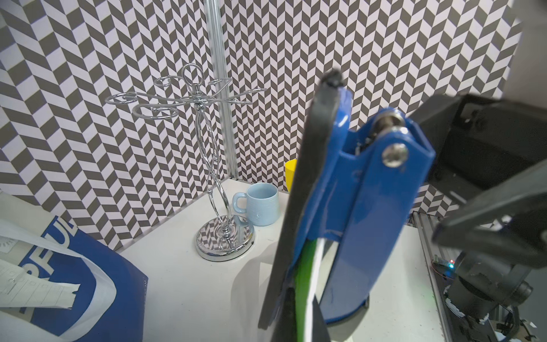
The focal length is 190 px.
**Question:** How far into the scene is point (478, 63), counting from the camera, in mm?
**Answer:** around 444 millimetres

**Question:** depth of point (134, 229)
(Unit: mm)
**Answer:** around 508 millimetres

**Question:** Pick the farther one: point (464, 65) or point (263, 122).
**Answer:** point (263, 122)

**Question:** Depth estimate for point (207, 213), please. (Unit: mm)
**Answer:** around 599 millimetres

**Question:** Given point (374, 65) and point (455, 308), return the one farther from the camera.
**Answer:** point (374, 65)

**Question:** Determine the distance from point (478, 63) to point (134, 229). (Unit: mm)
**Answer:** around 935 millimetres

